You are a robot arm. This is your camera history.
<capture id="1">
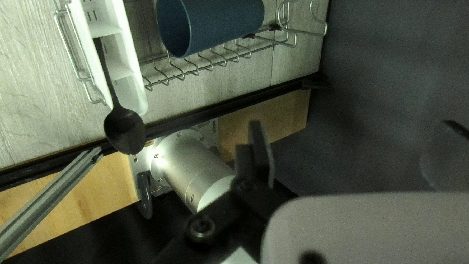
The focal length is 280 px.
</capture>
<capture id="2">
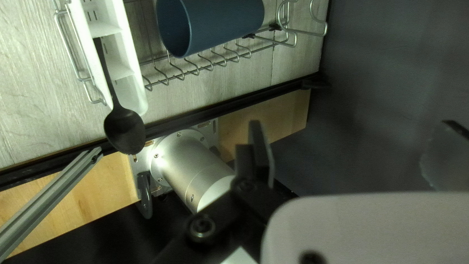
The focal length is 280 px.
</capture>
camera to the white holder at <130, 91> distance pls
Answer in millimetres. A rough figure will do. approximately 352 mm
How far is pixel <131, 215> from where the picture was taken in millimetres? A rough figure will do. approximately 847 mm
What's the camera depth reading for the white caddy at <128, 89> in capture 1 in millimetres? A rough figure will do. approximately 350 mm
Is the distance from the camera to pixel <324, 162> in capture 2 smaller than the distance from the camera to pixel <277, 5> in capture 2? no
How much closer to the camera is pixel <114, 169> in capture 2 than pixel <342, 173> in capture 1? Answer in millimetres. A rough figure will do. 284 mm
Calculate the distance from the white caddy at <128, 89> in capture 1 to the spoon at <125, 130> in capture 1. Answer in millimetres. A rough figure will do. approximately 78 mm
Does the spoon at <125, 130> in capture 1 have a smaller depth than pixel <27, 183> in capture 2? yes
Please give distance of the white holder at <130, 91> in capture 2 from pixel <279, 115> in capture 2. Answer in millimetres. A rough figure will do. approximately 414 mm
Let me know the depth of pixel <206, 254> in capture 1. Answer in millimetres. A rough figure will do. approximately 94 mm
